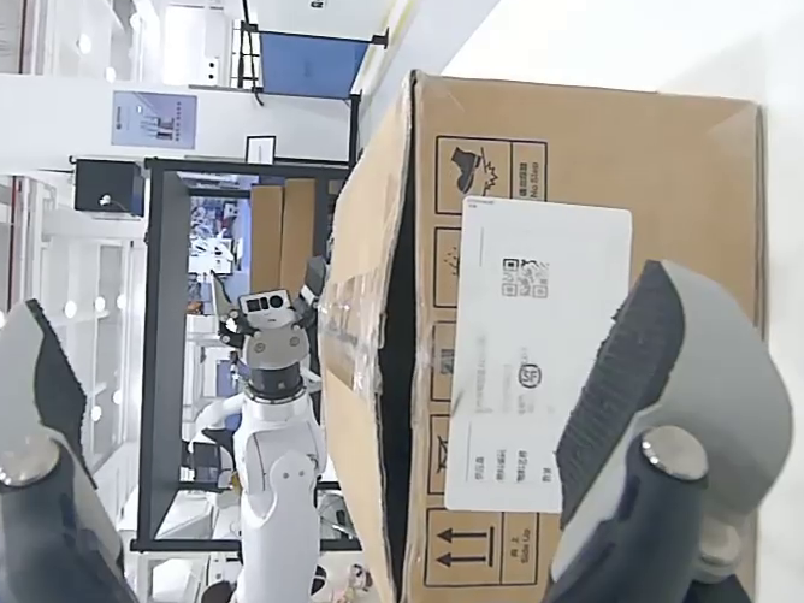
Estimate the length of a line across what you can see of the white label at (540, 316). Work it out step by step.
Actual size ≈ 14.6 cm
Edges: (528, 510), (548, 203)
Apparent size = √((548 - 528)² + (510 - 203)²) = 308 px
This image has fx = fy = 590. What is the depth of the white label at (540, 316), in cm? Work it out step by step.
Distance from the camera = focal length × actual size / apparent size = 590 × 14.6 / 308 = 28.0 cm
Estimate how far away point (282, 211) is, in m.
1.149
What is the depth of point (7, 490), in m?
0.073
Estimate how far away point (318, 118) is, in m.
4.090
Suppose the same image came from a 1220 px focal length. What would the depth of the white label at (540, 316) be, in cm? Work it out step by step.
Distance from the camera = focal length × actual size / apparent size = 1220 × 14.6 / 308 = 57.8 cm
